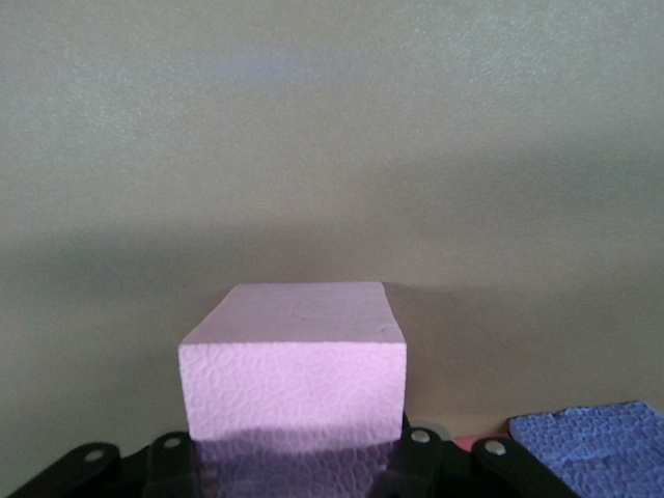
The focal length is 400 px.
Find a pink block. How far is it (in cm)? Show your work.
Pixel: (294, 367)
Opposite edges: (181, 370), (405, 366)
Span in pixels = √((405 − 181)² + (370 − 366)²) = 224 px
Real span ≈ 6.0 cm
Depth = focal length × real span / span in pixels = 400 × 6.0 / 224 = 10.7 cm
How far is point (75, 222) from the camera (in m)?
0.166
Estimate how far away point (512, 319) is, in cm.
16.7
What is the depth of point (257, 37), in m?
0.145
